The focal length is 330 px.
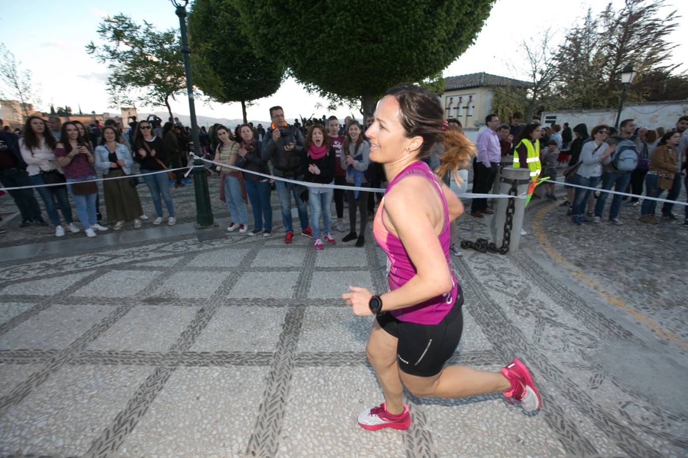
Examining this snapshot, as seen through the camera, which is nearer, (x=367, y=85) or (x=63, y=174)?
(x=63, y=174)

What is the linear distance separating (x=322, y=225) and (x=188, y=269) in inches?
110

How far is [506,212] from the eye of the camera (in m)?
4.86

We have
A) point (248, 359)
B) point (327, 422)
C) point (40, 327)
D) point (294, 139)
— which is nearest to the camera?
point (327, 422)

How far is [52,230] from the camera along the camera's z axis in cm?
670

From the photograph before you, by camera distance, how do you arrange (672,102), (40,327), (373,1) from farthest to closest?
(672,102)
(373,1)
(40,327)

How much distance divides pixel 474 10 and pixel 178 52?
13502 millimetres

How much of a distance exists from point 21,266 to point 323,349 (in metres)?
5.01

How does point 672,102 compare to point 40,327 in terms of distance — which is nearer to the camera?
point 40,327

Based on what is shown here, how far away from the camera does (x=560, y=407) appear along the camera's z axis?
7.36ft

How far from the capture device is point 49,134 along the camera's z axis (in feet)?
19.7

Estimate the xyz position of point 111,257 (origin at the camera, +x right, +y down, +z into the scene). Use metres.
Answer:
(-3.67, 0.45, 5.14)

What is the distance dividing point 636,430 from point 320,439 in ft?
6.54

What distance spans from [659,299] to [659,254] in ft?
6.11

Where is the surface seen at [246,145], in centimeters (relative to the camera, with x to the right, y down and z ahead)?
(-174, -150, 584)

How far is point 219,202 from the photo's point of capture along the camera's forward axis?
29.1 feet

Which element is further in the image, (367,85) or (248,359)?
(367,85)

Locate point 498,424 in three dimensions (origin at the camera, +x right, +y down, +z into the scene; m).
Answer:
(1.02, 1.28, 2.14)

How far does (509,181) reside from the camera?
16.0 ft

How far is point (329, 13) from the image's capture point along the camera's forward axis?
1109 centimetres

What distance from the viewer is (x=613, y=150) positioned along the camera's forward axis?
20.4 feet

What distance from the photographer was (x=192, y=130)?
5984 millimetres

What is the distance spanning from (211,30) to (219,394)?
993 inches
